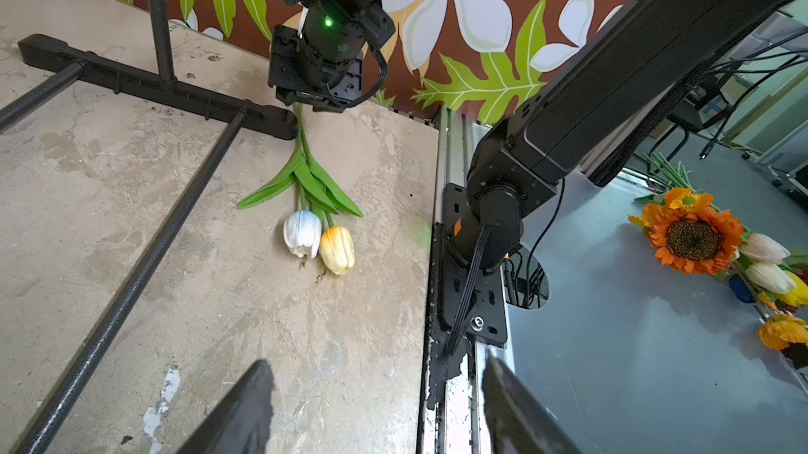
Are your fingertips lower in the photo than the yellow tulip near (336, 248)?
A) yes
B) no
A) yes
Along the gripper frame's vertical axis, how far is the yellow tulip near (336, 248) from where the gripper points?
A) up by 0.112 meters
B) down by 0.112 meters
B) down by 0.112 meters
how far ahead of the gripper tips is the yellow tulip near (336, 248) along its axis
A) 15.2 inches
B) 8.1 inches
B) 8.1 inches
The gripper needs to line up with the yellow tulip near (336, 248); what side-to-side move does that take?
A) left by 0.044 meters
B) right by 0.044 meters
A) left by 0.044 meters
